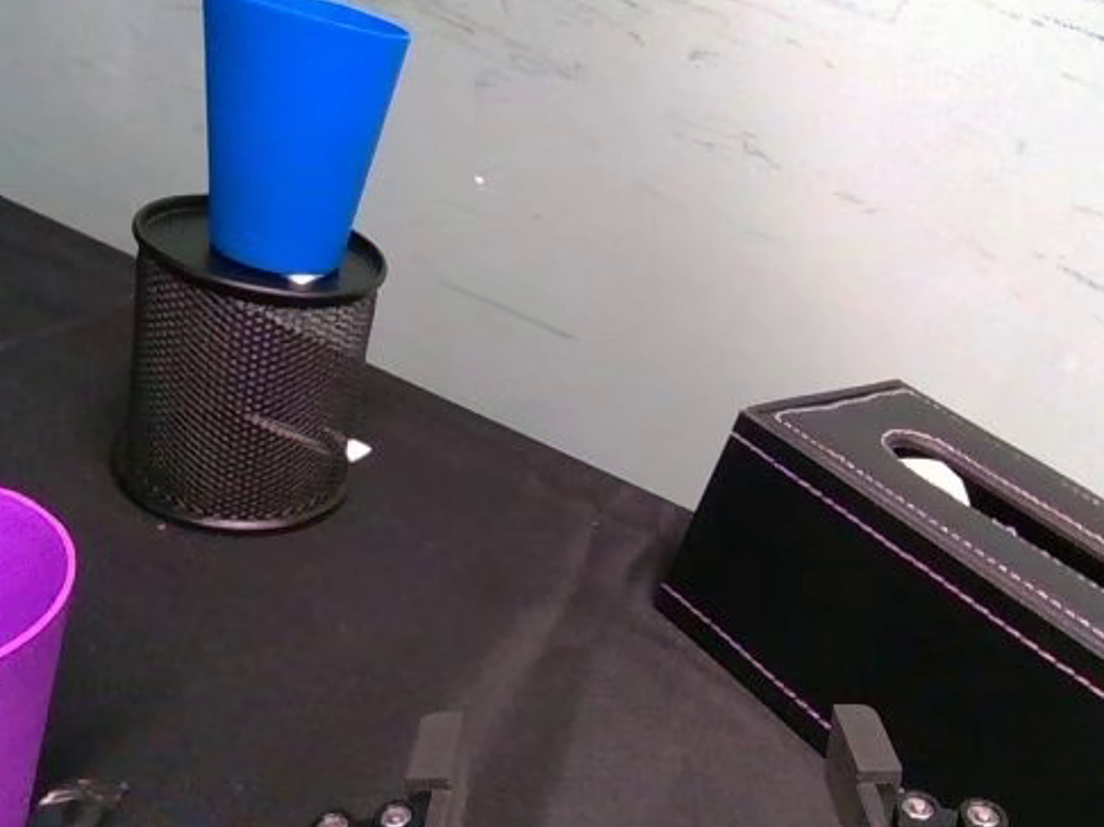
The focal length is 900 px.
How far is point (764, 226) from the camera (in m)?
0.638
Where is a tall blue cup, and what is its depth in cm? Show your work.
Pixel: (303, 69)
Opposite edges: (207, 110), (371, 156)
Apparent size = sqrt((371 - 207)**2 + (156 - 110)**2) = 170 px
Real size ~ 5.1 cm
Depth = focal length * real size / apparent size = 900 * 5.1 / 170 = 27.0 cm
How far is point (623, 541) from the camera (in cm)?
40.1
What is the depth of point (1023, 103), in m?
0.554
